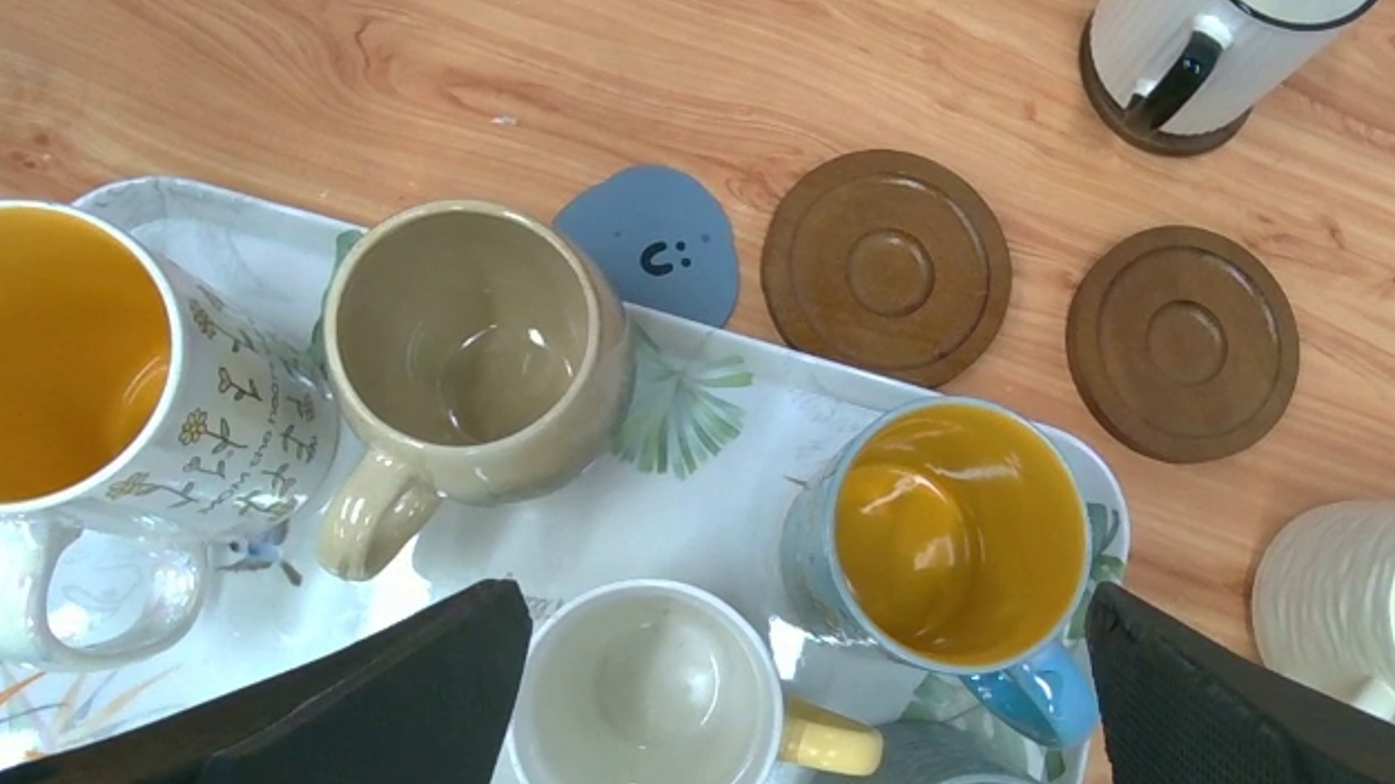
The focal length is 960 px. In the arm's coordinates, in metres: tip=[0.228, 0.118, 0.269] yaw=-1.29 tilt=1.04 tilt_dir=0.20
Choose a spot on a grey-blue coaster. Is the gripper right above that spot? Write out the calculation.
Grey-blue coaster: at (649, 223)
Spot straight below the gripper: (748, 617)
Offset right in the image ≈ -0.041 m
Offset up in the image ≈ 0.170 m
Image right, in the arm's axes = (cos(yaw), sin(yaw)) = (cos(-1.29), sin(-1.29)) = (0.277, -0.961)
Image up, in the arm's axes = (-sin(yaw), cos(yaw)) = (0.961, 0.277)
Move = offset right × image right + offset up × image up = -0.041 × (0.277, -0.961) + 0.170 × (0.961, 0.277) = (0.152, 0.086) m
New position = tip + move = (0.228, 0.118) + (0.152, 0.086) = (0.380, 0.204) m
Length of the move = √(0.152² + 0.086²) = 0.175 m
Lined up (within 0.02 m)? 0.175 ≥ 0.02, so no
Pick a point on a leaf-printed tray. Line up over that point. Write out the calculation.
Leaf-printed tray: at (747, 410)
Spot straight below the gripper: (748, 617)
Offset right in the image ≈ 0.003 m
Offset up in the image ≈ 0.089 m
Image right, in the arm's axes = (cos(yaw), sin(yaw)) = (cos(-1.29), sin(-1.29)) = (0.277, -0.961)
Image up, in the arm's axes = (-sin(yaw), cos(yaw)) = (0.961, 0.277)
Move = offset right × image right + offset up × image up = 0.003 × (0.277, -0.961) + 0.089 × (0.961, 0.277) = (0.086, 0.022) m
New position = tip + move = (0.228, 0.118) + (0.086, 0.022) = (0.314, 0.140) m
Length of the move = √(0.086² + 0.022²) = 0.089 m
Already lined up (within 0.02 m)? 0.089 ≥ 0.02, so no
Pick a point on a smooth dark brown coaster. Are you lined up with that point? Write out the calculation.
Smooth dark brown coaster: at (885, 243)
Spot straight below the gripper: (748, 617)
Offset right in the image ≈ 0.062 m
Offset up in the image ≈ 0.165 m
Image right, in the arm's axes = (cos(yaw), sin(yaw)) = (cos(-1.29), sin(-1.29)) = (0.277, -0.961)
Image up, in the arm's axes = (-sin(yaw), cos(yaw)) = (0.961, 0.277)
Move = offset right × image right + offset up × image up = 0.062 × (0.277, -0.961) + 0.165 × (0.961, 0.277) = (0.176, -0.014) m
New position = tip + move = (0.228, 0.118) + (0.176, -0.014) = (0.404, 0.104) m
Length of the move = √(0.176² + (-0.014)²) = 0.177 m
Lined up (within 0.02 m)? 0.177 ≥ 0.02, so no
